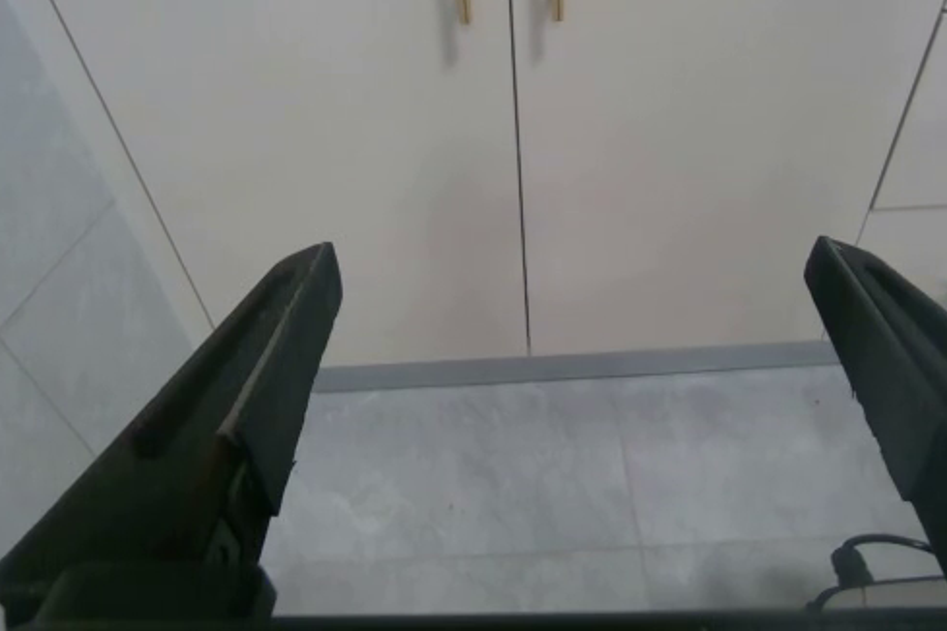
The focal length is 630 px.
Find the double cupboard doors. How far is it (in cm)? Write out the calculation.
Pixel: (690, 148)
Endpoints: (128, 149), (887, 149)
Apparent size = 887 - 128 = 759 px
Actual size ~ 81.1 cm
Distance = focal length * actual size / apparent size = 630 * 81.1 / 759 = 67.3 cm
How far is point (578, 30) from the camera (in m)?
0.590
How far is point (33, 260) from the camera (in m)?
0.563
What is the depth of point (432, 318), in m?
0.832
